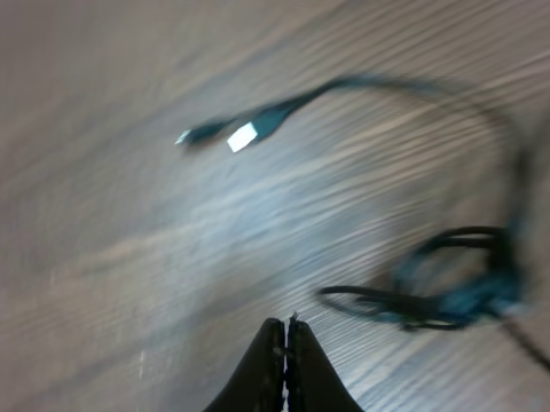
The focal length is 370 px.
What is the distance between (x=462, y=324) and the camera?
295 millimetres

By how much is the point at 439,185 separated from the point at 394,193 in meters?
0.041

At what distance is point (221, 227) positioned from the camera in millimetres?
292

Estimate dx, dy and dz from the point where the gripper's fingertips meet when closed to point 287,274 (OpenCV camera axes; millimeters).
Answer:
(6, 19, 195)

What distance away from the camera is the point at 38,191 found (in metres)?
0.286

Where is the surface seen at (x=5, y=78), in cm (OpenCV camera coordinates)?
(-20.9, -9.9, 29.6)

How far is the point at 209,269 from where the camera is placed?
0.940 ft

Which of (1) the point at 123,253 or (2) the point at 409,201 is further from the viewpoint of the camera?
(2) the point at 409,201

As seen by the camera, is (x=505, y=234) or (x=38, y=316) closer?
(x=38, y=316)

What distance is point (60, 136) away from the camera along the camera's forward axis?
0.960 feet

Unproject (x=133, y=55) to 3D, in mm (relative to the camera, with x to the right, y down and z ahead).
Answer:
(-114, -122, 306)

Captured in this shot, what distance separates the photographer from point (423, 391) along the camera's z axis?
0.286m

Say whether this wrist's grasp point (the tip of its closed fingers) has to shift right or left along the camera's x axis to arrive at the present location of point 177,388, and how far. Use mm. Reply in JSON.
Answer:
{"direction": "left", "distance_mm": 74}

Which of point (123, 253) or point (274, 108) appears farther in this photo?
point (274, 108)

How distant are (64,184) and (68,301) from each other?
87mm

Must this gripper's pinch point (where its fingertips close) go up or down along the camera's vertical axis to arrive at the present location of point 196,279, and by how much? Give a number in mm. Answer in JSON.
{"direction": "down", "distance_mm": 22}

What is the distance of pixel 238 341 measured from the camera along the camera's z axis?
11.06 inches

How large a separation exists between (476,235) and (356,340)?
13.4 centimetres

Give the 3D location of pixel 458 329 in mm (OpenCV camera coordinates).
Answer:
(149, 100, 294)

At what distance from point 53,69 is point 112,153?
0.084 m

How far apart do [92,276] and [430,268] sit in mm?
263

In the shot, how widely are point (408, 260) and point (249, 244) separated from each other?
13.0 cm

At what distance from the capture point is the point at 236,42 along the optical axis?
314 millimetres

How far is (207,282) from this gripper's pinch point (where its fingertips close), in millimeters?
199

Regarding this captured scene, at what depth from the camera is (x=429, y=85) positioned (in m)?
0.322
